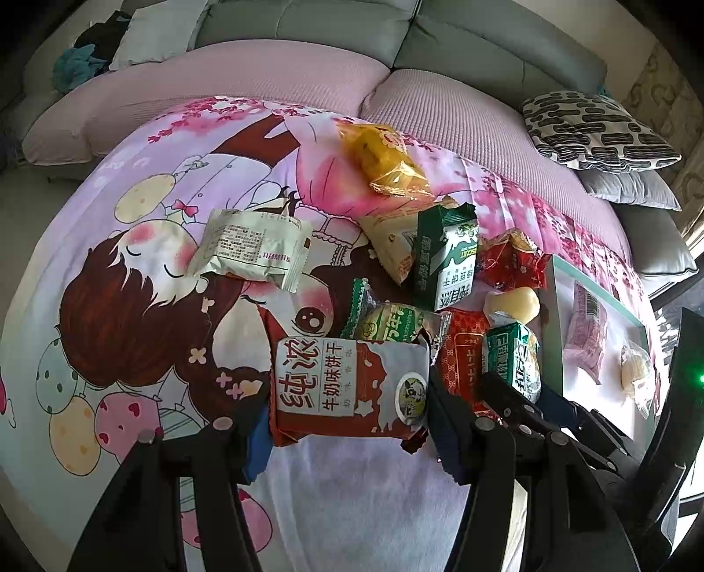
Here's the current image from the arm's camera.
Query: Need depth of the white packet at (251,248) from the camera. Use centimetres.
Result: 17.7
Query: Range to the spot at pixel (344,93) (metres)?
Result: 0.402
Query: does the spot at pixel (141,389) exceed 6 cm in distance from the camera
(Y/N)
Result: Y
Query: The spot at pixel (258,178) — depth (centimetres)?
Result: 21.7
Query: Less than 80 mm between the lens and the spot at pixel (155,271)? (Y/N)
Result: N
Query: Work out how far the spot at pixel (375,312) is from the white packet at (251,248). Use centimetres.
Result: 9.6
